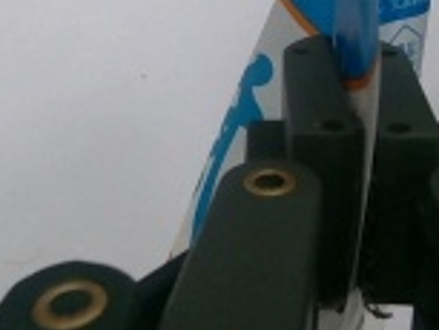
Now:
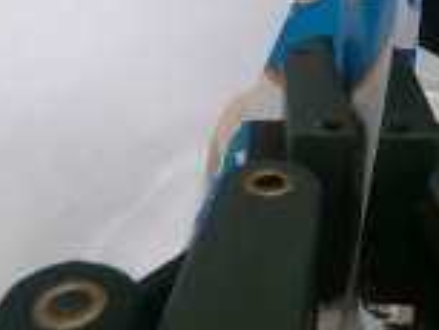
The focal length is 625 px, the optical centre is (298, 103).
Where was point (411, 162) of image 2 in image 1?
on the gripper
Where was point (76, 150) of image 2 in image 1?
hidden
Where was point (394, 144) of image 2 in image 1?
on the gripper
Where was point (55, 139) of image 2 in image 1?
hidden
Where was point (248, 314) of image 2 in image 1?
on the gripper
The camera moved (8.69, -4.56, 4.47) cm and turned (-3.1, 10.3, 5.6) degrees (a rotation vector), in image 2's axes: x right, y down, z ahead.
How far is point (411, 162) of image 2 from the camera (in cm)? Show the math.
Same point in image 1: it moves with the camera, so can't triangulate
Depth ~ 8.6 cm
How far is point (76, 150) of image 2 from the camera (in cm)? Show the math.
Same point in image 1: hidden, so can't triangulate
Depth ~ 32.7 cm
